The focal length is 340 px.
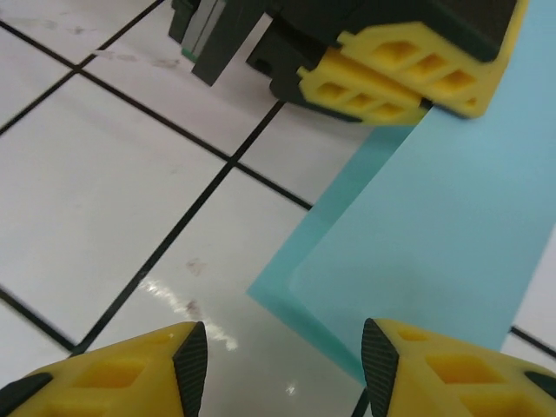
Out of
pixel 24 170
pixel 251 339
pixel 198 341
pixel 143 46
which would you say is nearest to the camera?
pixel 198 341

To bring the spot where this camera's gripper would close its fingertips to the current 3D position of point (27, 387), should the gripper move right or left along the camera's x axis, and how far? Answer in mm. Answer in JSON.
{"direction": "left", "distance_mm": 47}

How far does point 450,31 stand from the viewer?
0.08 meters

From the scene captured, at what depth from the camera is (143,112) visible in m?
0.17

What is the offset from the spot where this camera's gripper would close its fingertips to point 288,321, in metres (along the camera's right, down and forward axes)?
(0.002, 0.009, 0.044)

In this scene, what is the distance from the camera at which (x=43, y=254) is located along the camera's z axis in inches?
5.54

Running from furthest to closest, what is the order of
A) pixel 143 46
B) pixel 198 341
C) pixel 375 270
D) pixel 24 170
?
pixel 143 46 > pixel 24 170 > pixel 375 270 > pixel 198 341

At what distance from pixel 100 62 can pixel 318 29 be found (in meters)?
0.15

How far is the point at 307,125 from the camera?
0.17 metres

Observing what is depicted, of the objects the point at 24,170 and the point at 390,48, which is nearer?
the point at 390,48

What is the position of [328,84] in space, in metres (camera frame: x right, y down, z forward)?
(0.017, -0.042, 0.112)

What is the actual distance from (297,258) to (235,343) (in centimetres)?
4.2

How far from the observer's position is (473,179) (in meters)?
0.12

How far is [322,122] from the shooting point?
17.6 cm

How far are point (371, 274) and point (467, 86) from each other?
2.45 inches

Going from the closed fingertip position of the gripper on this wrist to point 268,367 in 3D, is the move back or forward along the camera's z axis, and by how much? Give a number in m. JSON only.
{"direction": "forward", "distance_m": 0.037}

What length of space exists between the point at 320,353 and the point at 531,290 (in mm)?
98

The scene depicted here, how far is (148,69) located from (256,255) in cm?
11.7

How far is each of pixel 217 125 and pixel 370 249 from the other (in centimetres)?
10.2

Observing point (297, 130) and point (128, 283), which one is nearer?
point (128, 283)

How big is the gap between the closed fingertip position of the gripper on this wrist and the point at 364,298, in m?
0.03

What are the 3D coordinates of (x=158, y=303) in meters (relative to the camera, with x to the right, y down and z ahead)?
(-0.047, 0.036, 0.136)

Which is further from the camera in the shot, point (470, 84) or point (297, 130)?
point (297, 130)

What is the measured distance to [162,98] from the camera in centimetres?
17.5

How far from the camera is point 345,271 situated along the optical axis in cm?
10.7

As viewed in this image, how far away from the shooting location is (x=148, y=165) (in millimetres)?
160

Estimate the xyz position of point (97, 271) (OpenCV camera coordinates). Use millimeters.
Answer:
(-74, 24, 140)
